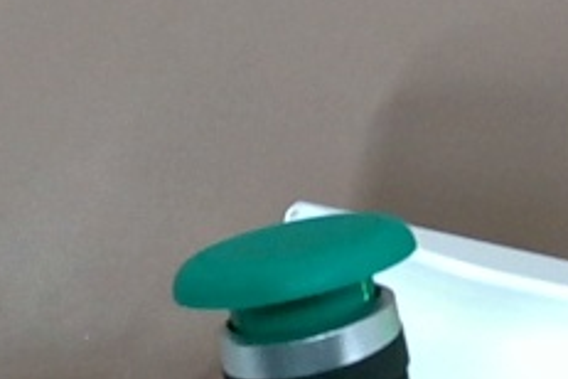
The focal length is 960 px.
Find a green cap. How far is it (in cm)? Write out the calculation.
Location: (291, 279)
Opposite edges: (187, 307), (411, 251)
Apparent span = √((411 − 187)² + (307 − 251)²) = 231 px
Actual span ≈ 3.6 cm
Depth = focal length × actual span / apparent span = 960 × 3.6 / 231 = 15.0 cm
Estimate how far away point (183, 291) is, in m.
0.146
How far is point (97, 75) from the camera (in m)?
0.489
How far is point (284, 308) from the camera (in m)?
0.144
